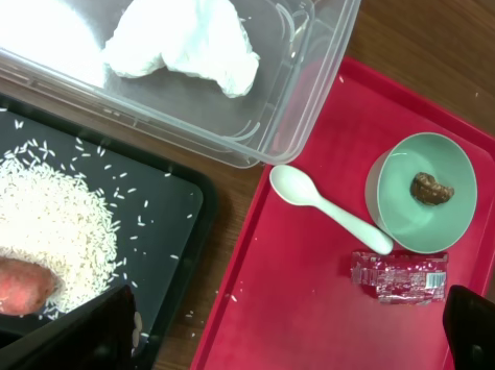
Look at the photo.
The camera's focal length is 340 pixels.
Operator: Hand placement for shoving the red patterned wrapper away from the gripper: right or left side of it, from the camera's view?
Robot: Left.
Operator: Should a stitched panorama frame go on the left or right edge to reveal more space on the side of the gripper opposite the red patterned wrapper?
Robot: Left.
